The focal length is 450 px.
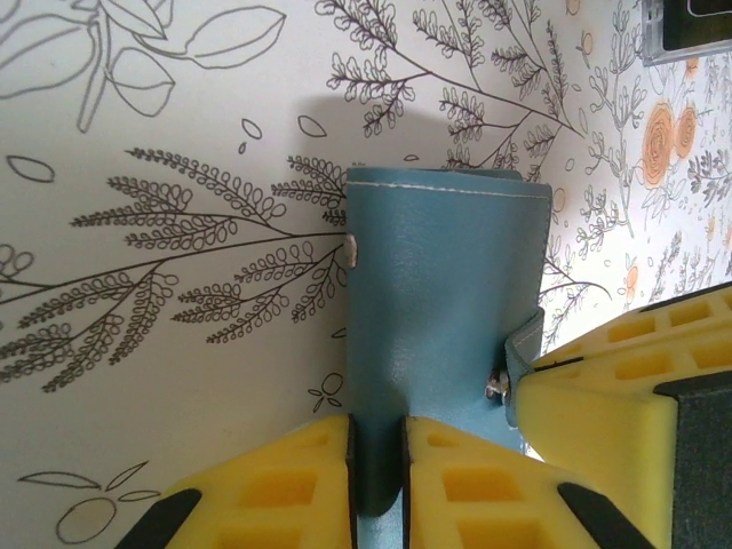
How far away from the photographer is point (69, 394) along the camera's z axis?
7.0cm

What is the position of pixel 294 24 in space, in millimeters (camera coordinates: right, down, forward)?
(-14, -48, 84)

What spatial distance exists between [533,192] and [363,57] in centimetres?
5.2

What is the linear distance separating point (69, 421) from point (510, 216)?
9.5 centimetres

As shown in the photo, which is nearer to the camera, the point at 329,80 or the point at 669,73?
the point at 329,80

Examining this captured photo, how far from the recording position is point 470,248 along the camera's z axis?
0.308 ft

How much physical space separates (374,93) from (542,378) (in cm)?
7.5

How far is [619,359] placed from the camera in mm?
94

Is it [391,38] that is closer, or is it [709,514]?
[709,514]

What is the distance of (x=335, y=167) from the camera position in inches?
3.77

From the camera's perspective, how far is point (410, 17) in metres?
0.102

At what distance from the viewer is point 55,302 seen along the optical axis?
6.7 cm

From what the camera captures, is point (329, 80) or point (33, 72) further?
point (329, 80)

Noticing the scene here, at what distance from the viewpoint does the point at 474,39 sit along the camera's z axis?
0.117 metres

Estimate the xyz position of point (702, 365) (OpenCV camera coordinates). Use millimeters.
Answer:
(63, 17, 83)

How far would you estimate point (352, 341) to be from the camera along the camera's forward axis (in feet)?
0.281

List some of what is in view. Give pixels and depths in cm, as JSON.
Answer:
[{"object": "dark grey card", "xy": [689, 25], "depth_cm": 17.7}, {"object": "card holder", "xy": [440, 276], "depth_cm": 8.8}]
